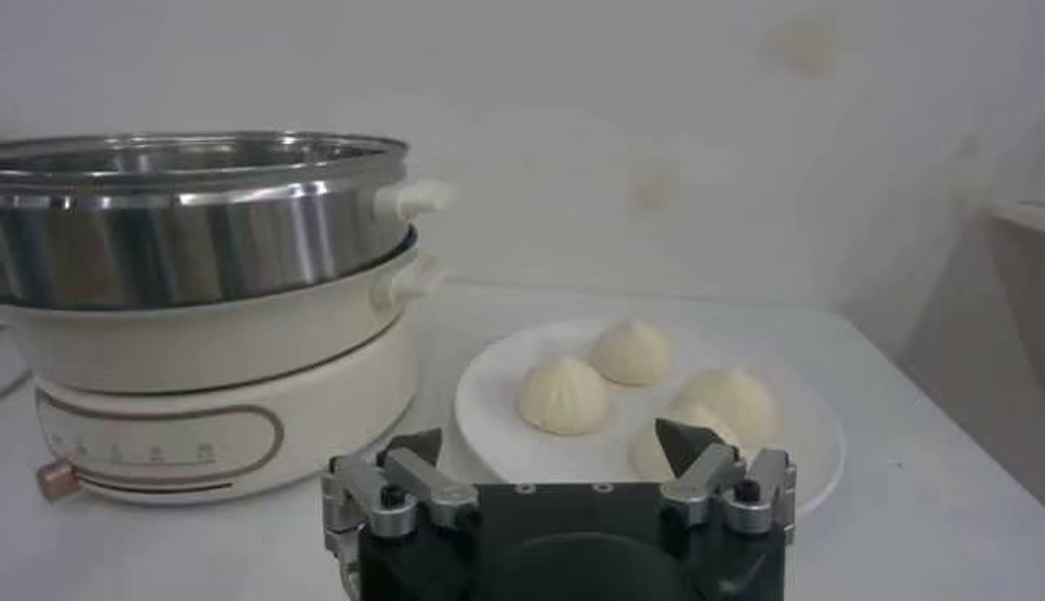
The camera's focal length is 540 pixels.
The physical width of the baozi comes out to 77mm.
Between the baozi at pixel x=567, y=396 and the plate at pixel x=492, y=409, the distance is 66mm.
